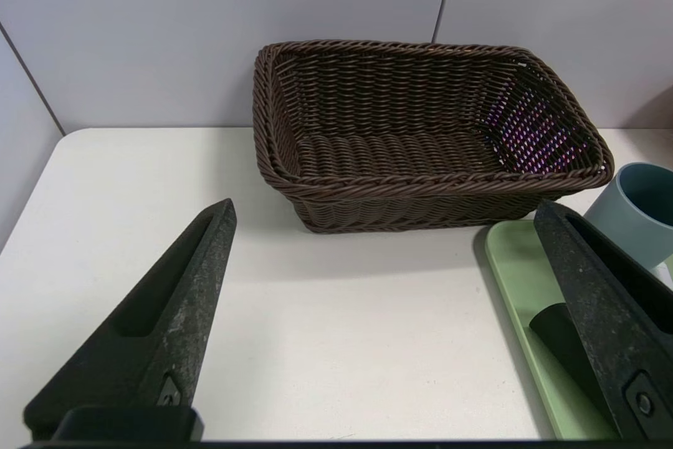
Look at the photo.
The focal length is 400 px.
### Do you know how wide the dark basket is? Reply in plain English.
19.2 cm wide.

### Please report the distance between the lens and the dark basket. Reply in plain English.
About 47.1 cm.

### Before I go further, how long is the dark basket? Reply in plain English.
around 29.7 cm

